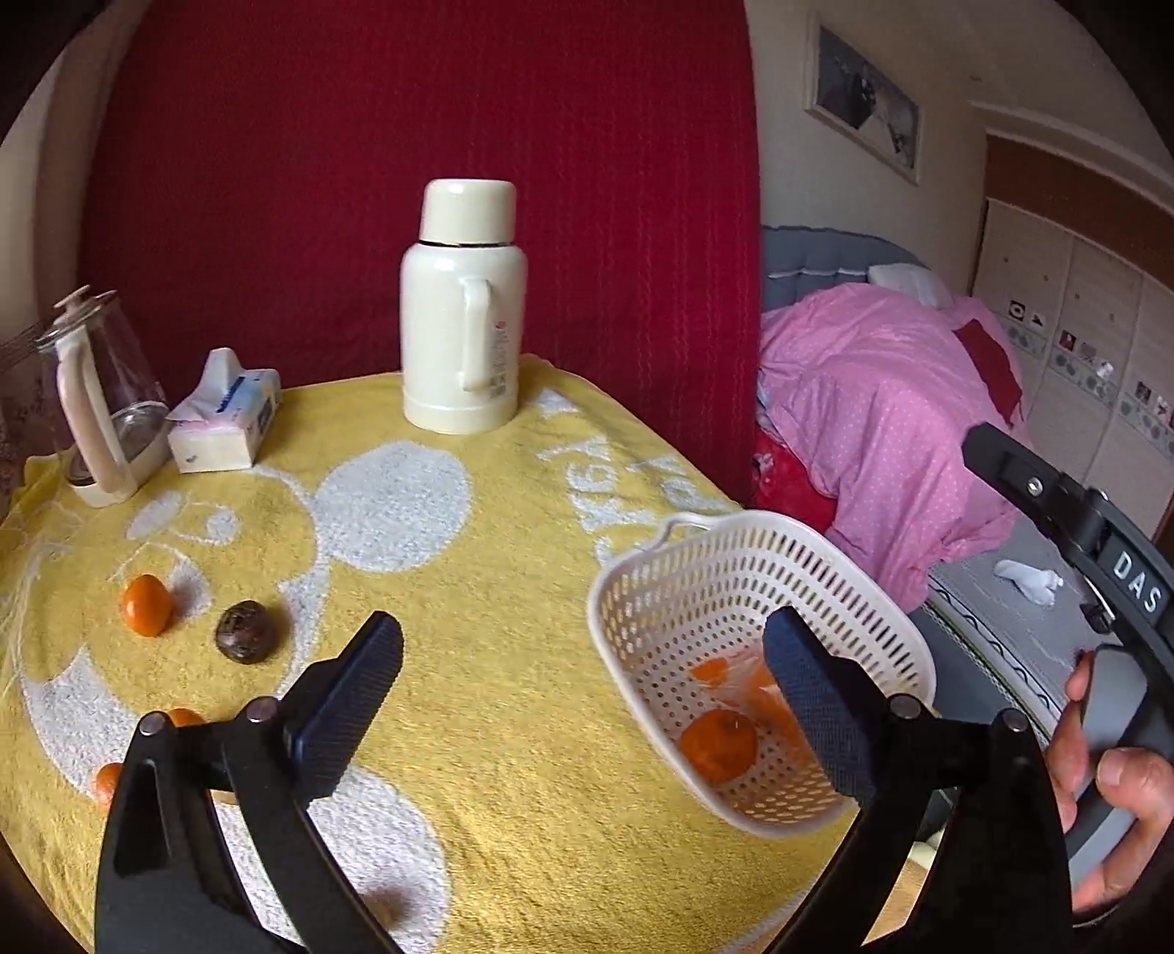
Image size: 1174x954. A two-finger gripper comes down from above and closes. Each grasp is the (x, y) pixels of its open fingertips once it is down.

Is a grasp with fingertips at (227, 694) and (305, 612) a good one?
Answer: No

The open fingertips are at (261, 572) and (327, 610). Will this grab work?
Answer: No

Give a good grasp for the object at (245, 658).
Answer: [[197, 635], [301, 649]]

